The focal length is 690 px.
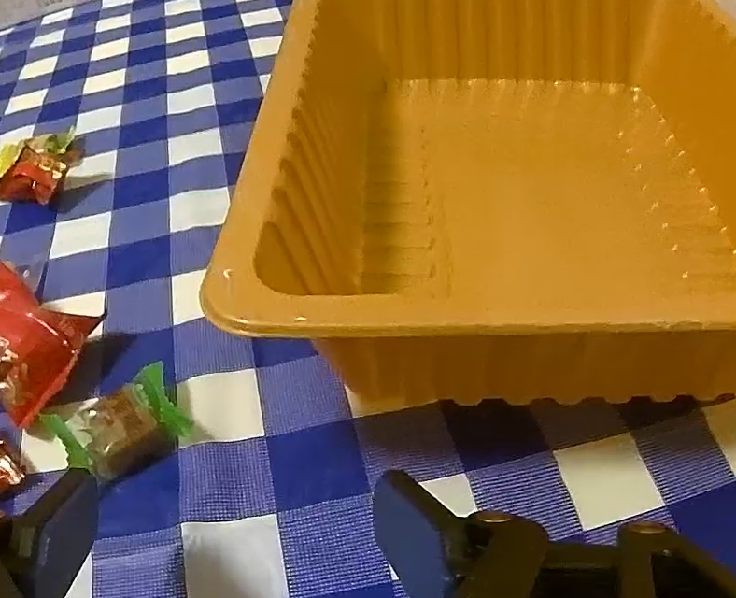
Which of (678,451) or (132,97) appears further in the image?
(132,97)

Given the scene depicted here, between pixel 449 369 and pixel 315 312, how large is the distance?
0.172 feet

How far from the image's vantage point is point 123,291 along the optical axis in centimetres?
26.2

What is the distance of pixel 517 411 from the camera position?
0.694 ft

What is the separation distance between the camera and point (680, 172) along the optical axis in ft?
0.990

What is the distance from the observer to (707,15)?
0.293 metres

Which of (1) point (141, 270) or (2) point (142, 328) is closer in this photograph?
(2) point (142, 328)

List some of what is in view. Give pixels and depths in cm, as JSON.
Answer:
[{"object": "orange tray", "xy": [723, 316], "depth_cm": 15.1}]

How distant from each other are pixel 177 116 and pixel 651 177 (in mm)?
246

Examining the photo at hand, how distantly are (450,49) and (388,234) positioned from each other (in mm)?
143

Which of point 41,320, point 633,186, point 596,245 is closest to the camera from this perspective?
point 41,320

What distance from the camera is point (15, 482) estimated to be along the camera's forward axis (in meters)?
0.193

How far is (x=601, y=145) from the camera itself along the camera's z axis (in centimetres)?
32.1

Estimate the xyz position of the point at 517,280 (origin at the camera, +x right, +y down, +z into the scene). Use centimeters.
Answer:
(5.6, -0.7, 25.5)

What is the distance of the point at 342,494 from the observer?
0.194 meters

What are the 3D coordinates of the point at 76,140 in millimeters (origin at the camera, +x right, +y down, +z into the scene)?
(-158, -89, 355)

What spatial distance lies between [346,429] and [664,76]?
261 millimetres

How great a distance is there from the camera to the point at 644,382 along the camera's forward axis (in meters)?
0.196
